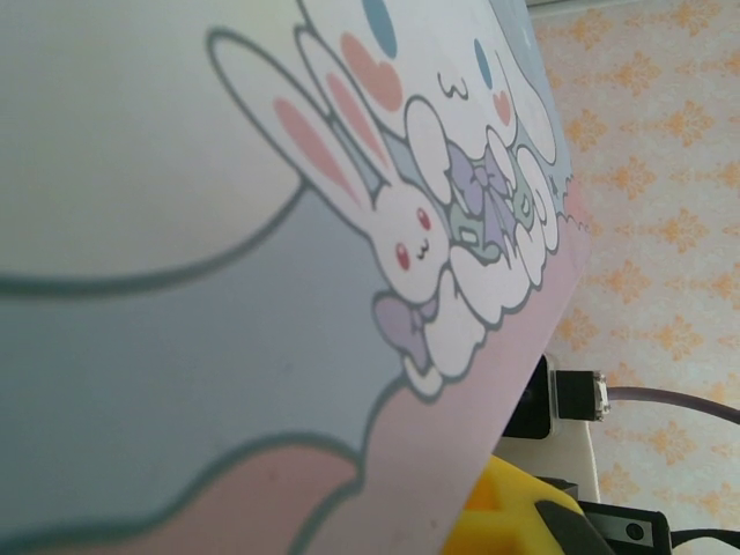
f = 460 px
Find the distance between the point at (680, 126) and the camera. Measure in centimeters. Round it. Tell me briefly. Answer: About 60 cm from the camera.
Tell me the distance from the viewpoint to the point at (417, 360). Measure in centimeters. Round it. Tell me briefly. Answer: Around 6 cm.
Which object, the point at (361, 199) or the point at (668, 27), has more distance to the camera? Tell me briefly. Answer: The point at (668, 27), it's more distant.
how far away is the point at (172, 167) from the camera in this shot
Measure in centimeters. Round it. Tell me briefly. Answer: That's 4 cm.
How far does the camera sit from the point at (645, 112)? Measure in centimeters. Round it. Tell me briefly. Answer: It's roughly 61 cm from the lens.
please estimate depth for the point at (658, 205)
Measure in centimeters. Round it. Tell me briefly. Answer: 61 cm, roughly.
